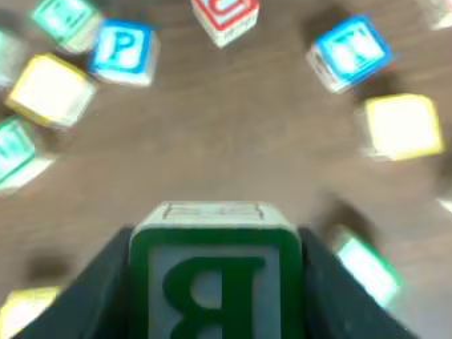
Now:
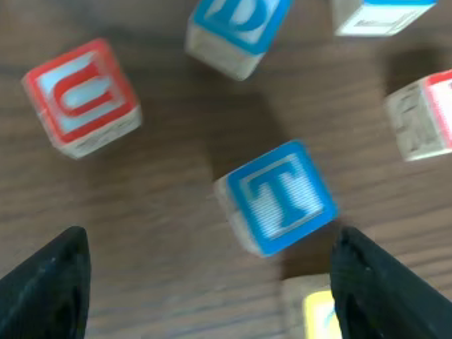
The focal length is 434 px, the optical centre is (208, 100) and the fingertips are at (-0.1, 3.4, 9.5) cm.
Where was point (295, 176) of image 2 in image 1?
[364, 35]
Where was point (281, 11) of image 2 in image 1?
out of view
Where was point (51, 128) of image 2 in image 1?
[208, 24]
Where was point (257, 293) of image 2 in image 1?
[340, 120]
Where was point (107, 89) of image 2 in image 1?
out of view
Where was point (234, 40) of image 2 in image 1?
out of view
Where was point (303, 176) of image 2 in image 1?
[369, 35]
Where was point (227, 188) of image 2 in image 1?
[317, 49]
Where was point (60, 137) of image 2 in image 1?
[216, 28]
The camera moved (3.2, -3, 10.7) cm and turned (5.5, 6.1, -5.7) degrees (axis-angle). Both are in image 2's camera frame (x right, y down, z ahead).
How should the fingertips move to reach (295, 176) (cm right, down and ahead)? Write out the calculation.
Match in image 1: (364, 35)
Lens distortion: small
With the camera's turn undone = (364, 35) rotated by (-5.5, -6.1, 5.7) degrees = (316, 91)
Shift in y = 91 - 176 = -85 px
Pixels from centre = 91 - 100 = -9 px
Depth = (focal length · move down - pixels from centre · move ahead) / shift = (434 · (-3) - (-9) · 10.7) / (-85) = (-1302 - (-96.3)) / (-85) = -1205.7 / (-85) = 14.2 cm
Right of the camera = (x - centre x) · depth / focal length = (295 - 208) · 14.2 / 434 = 2.8 cm
Down from the camera = (y - centre y) · depth / focal length = (176 - 100) · 14.2 / 434 = 2.5 cm
Offset = (right, down, depth) - fingertips = (2.8, 2.5, 14.2) - (-0.1, 3.4, 9.5) = (2.9, -0.9, 4.7) cm
Is that point where the fingertips would close? no
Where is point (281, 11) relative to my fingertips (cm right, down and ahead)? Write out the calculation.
Match in image 1: out of view, so can't triangulate
Depth ≈ 16.0 cm
Right of the camera = (x - centre x) · depth / focal length = (281 - 208) · 16.0 / 434 = 2.7 cm
Down from the camera = (y - centre y) · depth / focal length = (11 - 100) · 16.0 / 434 = -3.3 cm
Offset = (right, down, depth) - fingertips = (2.7, -3.3, 16.0) - (-0.1, 3.4, 9.5) = (2.8, -6.7, 6.5) cm
Is that point where the fingertips would close? no
